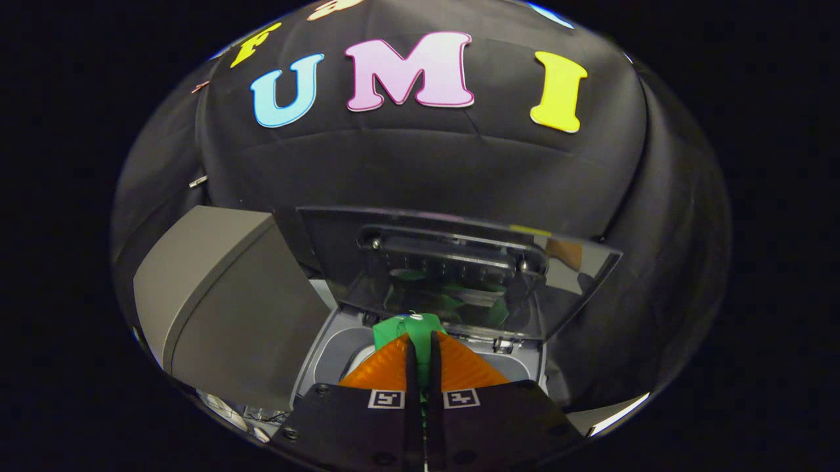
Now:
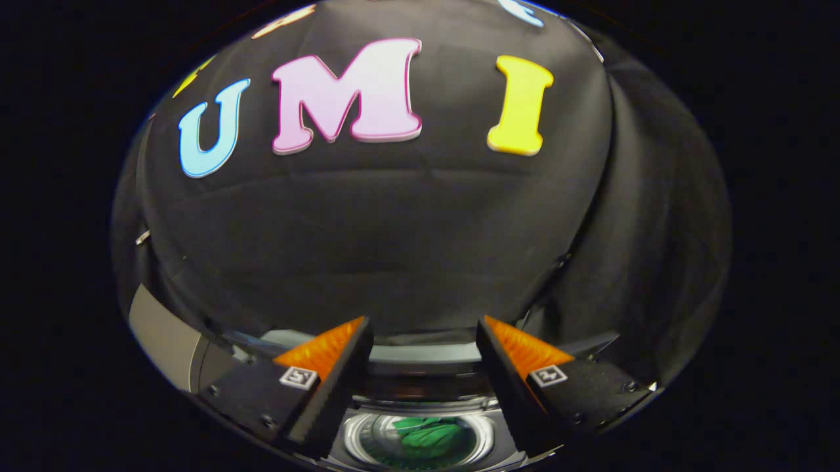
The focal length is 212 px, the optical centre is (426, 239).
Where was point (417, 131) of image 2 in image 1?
[471, 103]
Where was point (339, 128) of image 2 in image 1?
[406, 96]
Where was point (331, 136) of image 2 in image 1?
[399, 101]
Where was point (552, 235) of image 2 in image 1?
[587, 210]
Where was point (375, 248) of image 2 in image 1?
[427, 199]
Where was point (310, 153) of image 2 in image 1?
[380, 112]
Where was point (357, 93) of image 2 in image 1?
[421, 70]
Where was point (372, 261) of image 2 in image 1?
[423, 211]
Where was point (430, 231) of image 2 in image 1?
[478, 189]
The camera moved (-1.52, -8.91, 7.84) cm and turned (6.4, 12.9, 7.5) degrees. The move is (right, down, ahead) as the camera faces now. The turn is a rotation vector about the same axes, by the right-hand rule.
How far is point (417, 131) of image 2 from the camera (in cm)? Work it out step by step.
In image 1: (471, 103)
Lens distortion: too large to triangulate
Depth by eye: about 41.7 cm
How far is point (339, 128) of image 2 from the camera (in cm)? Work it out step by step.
In image 1: (406, 96)
Lens distortion: too large to triangulate
Depth by eye: about 39.0 cm
